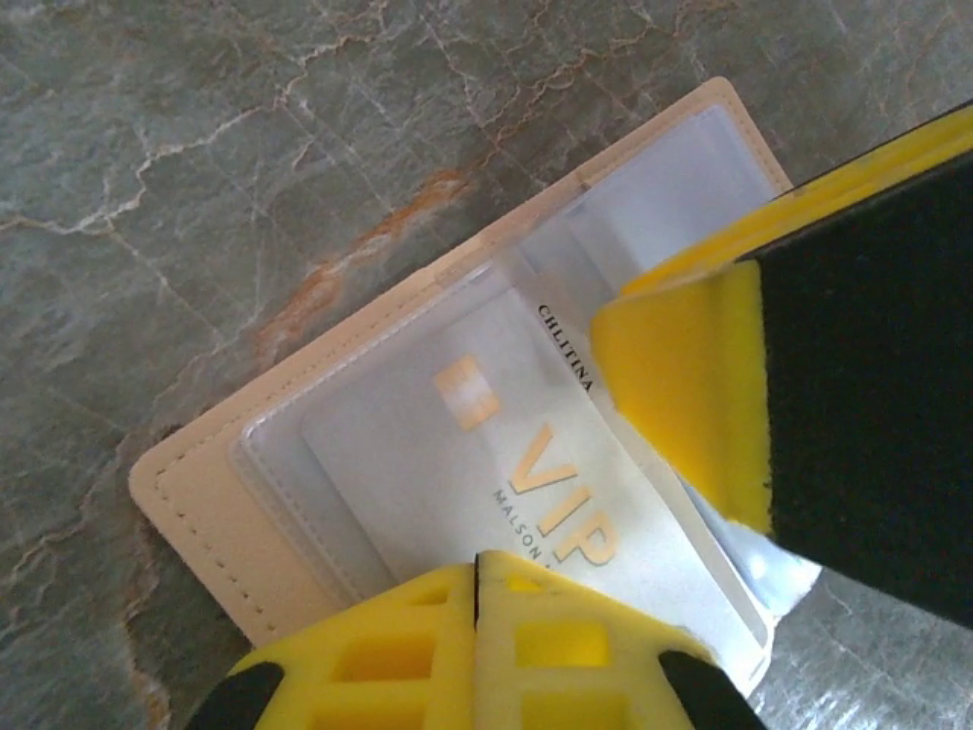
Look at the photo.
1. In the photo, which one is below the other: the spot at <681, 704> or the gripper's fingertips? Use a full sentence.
In the photo, the spot at <681, 704> is below the gripper's fingertips.
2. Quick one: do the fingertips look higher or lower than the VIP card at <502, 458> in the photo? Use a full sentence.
The fingertips are lower in the photo.
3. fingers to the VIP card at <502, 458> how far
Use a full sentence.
The distance from the fingertips to the VIP card at <502, 458> is 22 millimeters.
